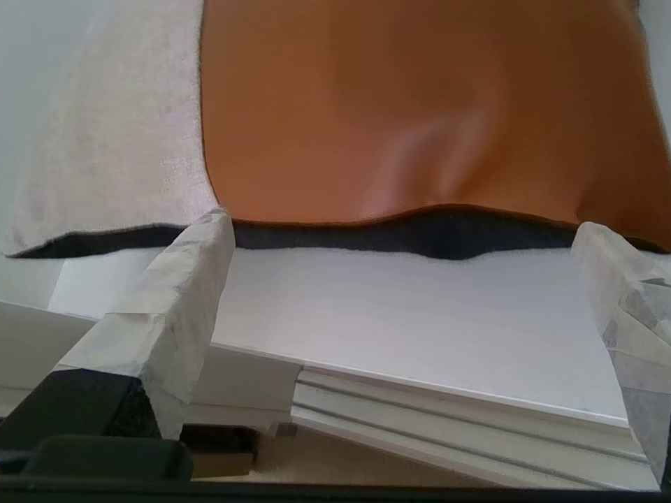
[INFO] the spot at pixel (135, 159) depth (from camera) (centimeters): 24.5
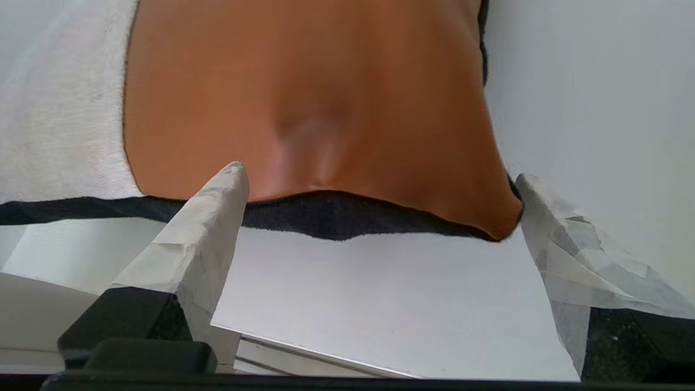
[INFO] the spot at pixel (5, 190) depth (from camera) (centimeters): 22.9
